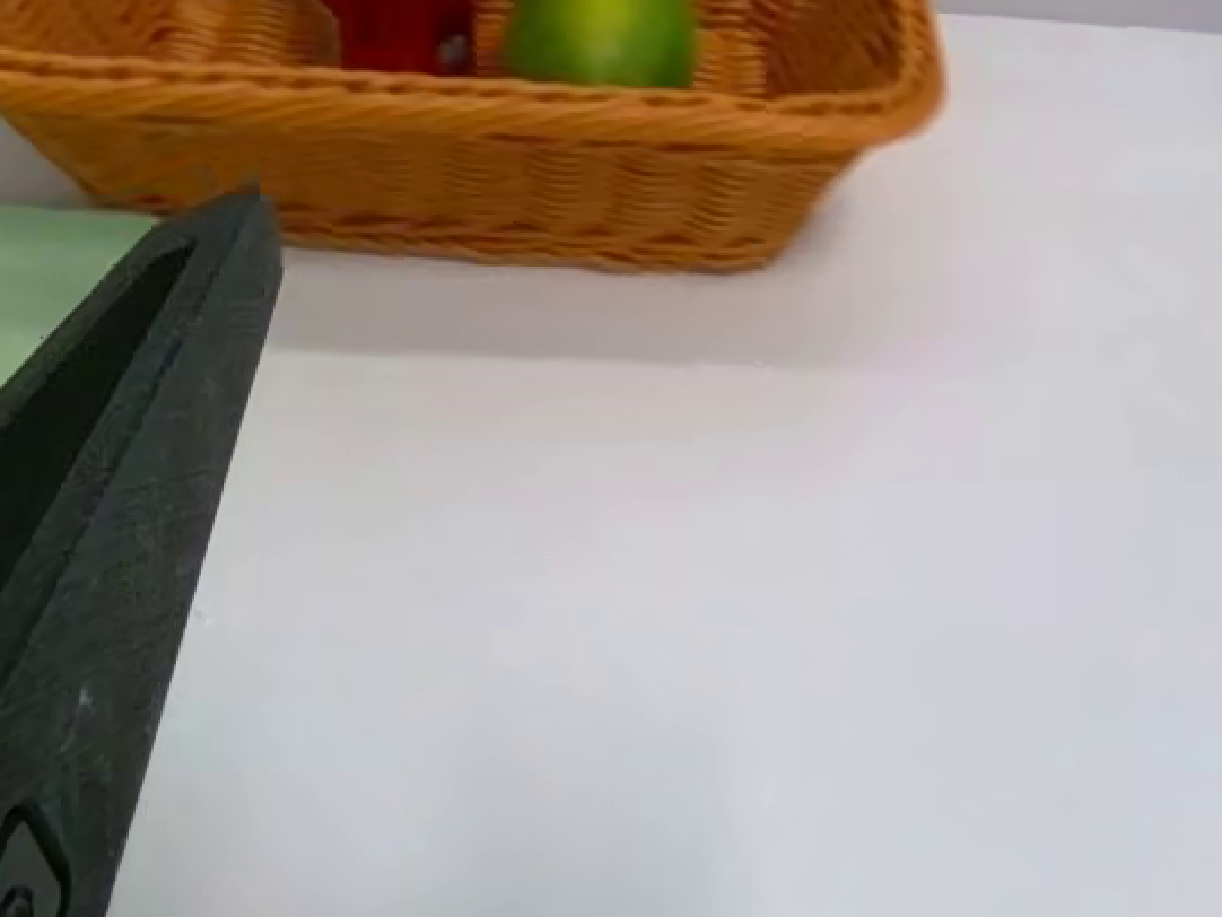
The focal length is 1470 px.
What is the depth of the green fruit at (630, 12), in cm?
46.3
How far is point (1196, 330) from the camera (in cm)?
48.8
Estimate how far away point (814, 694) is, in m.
0.374
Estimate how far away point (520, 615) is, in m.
0.382
